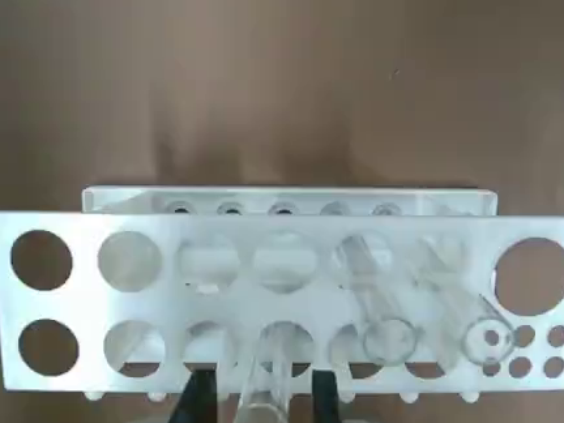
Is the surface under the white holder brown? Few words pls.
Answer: Yes, it's brown.
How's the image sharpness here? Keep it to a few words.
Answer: Soft and a bit blurry.
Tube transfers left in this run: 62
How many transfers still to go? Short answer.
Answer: 62 transfers
What's the depth of pixel [204, 226] in this frame?
Answer: 18.1 cm
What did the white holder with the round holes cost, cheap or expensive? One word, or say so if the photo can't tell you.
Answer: Unknown
Tell me how far into the scene the spot at pixel [290, 300] sits, measured from the camera.
Answer: 18.5 cm
I want to know how far pixel [436, 297] is from the camera.
Answer: 18.4 cm
